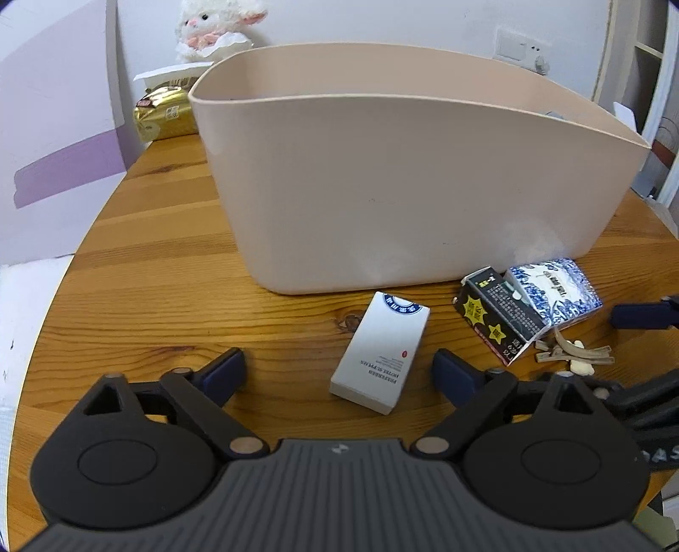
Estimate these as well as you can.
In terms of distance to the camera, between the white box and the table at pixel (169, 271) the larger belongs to the table.
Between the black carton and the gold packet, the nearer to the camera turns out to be the black carton.
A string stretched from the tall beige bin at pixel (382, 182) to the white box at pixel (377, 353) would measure 7.7 cm.
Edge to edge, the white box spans 3.1 cm.
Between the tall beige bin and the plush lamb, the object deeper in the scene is the plush lamb.
